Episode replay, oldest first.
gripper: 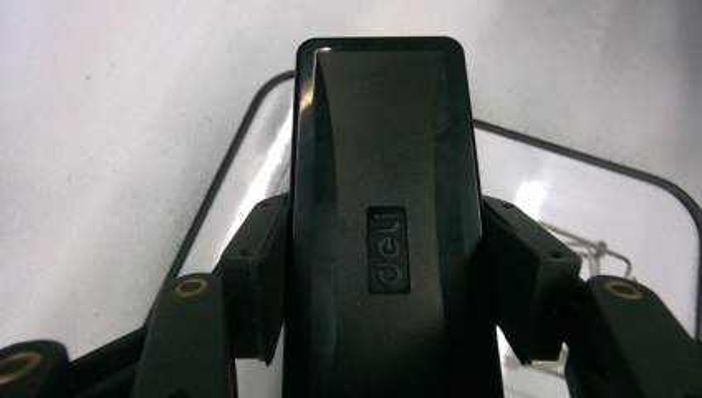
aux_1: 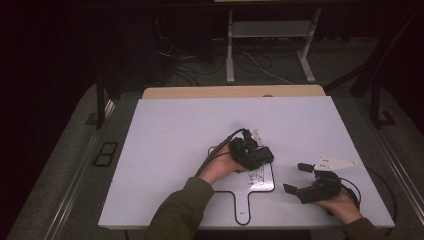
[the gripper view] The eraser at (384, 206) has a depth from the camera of 8.2 centimetres.
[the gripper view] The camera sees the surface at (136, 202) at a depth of 12.8 centimetres.
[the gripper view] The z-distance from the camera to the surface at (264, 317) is 6.7 centimetres.
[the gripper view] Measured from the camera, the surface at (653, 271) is 11.6 centimetres away.
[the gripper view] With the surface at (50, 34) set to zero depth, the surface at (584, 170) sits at -2.3 centimetres.
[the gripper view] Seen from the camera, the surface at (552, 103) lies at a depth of 13.7 centimetres.
